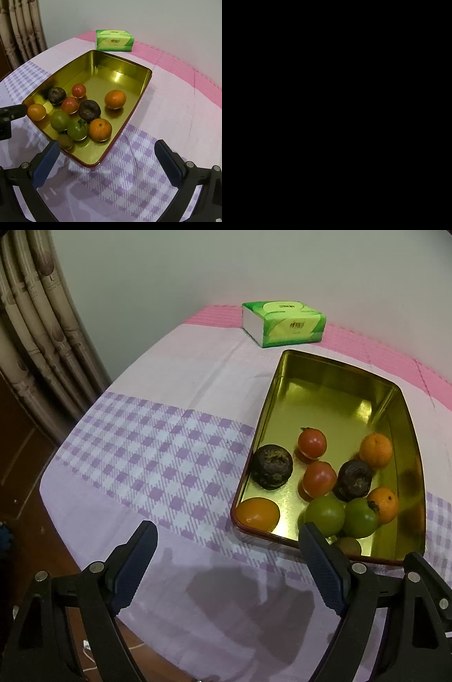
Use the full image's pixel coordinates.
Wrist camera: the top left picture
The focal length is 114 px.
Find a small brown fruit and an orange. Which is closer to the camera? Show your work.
Small brown fruit: at (64, 141), depth ~ 16.2 cm
Orange: at (115, 99), depth ~ 20.0 cm
Depths: 16.2 < 20.0
Answer: small brown fruit
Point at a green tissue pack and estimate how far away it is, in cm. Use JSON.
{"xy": [115, 39], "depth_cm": 33.8}
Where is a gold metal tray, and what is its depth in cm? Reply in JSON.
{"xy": [108, 74], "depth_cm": 28.7}
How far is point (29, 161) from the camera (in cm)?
15.3
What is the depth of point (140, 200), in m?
0.127
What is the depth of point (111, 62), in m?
0.282
